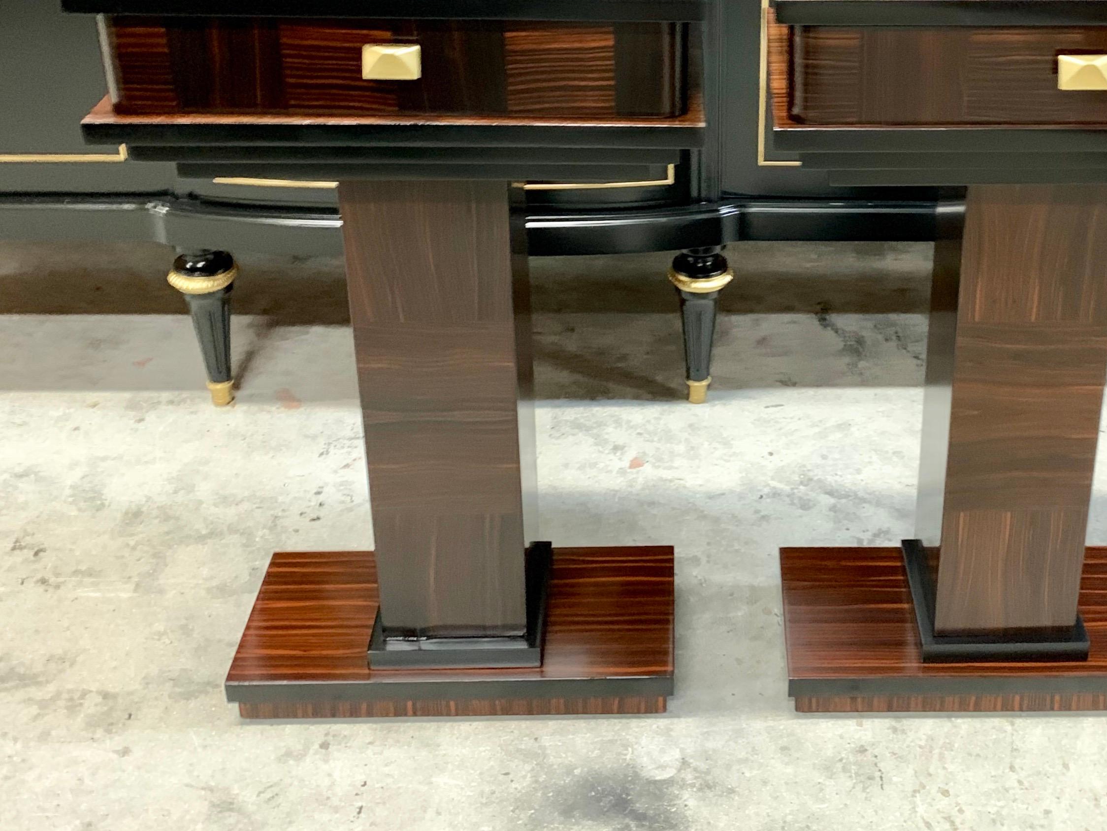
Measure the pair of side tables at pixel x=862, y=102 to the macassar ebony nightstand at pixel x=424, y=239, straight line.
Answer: 0.42 meters.
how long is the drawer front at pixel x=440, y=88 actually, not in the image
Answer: 0.44 meters.
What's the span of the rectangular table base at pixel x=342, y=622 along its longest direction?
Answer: 0.40 meters.
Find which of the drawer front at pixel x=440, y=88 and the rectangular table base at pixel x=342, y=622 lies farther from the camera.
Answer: The rectangular table base.
